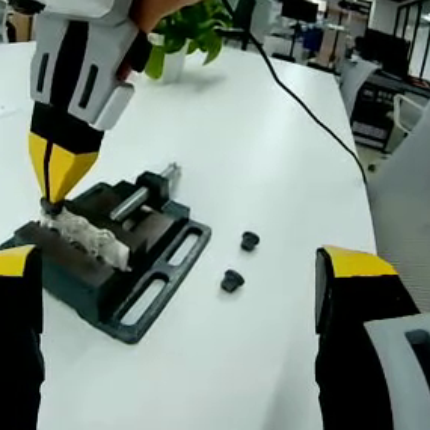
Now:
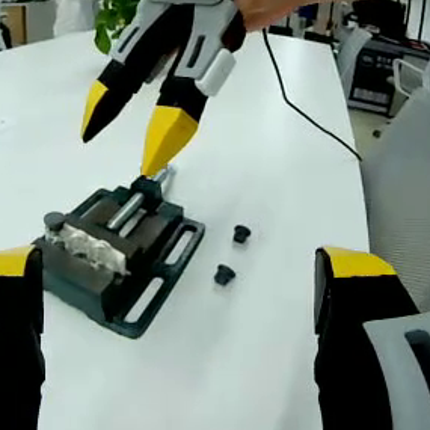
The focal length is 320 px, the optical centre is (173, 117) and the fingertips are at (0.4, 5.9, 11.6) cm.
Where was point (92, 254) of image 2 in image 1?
[91, 244]
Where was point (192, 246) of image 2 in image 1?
[197, 249]
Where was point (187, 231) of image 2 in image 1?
[193, 234]
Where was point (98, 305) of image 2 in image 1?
[93, 301]
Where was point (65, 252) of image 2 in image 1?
[60, 239]
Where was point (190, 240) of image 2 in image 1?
[196, 243]
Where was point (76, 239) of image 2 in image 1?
[74, 225]
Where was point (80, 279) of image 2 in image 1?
[75, 271]
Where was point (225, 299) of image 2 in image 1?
[230, 305]
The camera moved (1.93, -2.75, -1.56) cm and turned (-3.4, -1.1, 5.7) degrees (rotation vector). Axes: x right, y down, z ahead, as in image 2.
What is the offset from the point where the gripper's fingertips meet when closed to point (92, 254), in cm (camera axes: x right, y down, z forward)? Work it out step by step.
Same point in image 1: (91, 244)
Lens distortion: too large to triangulate
Depth by eye: about 22.6 cm
Right of the camera: about -6.2 cm
Down from the camera: about 10.6 cm
From the fingertips = (right, down, depth) - fingertips = (-6.2, 10.6, 22.6) - (0.4, 5.9, 11.6) = (-6.6, 4.7, 11.0) cm
Would the fingertips close on that exact spot? no
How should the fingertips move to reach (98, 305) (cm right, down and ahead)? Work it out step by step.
Same point in image 1: (93, 301)
Lens distortion: too large to triangulate
Depth by eye: about 19.9 cm
Right of the camera: about -5.4 cm
Down from the camera: about 13.7 cm
From the fingertips = (right, down, depth) - fingertips = (-5.4, 13.7, 19.9) - (0.4, 5.9, 11.6) = (-5.8, 7.8, 8.3) cm
Would the fingertips close on that exact spot? no
